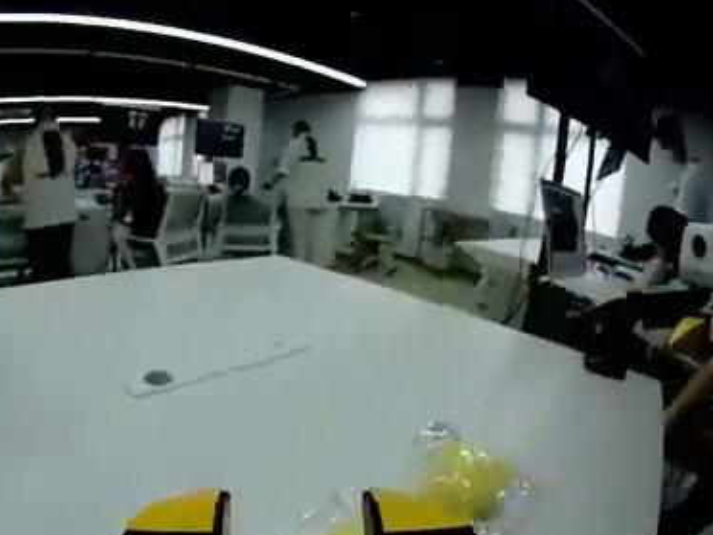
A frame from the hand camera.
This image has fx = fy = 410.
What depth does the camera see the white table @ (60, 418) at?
1.1 feet
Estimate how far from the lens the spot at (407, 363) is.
2.1 feet
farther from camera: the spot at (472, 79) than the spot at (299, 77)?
no
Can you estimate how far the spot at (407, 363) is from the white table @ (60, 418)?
1.6 feet
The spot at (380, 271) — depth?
15.7 feet
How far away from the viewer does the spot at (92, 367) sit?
1.5 feet
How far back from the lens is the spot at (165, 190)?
7.9 feet
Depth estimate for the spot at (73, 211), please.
6.9 feet
